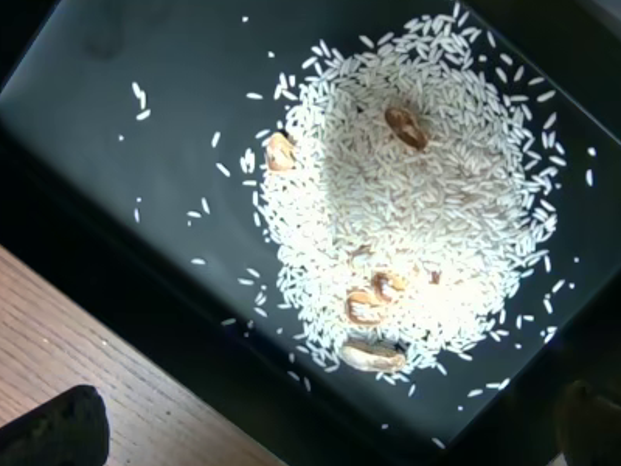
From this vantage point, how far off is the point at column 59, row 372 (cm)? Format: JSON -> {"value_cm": 24.0}
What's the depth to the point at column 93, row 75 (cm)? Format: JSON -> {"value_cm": 21.1}
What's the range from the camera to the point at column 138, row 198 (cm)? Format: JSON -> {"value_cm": 21.9}
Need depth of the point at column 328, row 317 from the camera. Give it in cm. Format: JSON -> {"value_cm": 21.9}
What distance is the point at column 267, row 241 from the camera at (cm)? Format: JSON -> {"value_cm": 21.6}
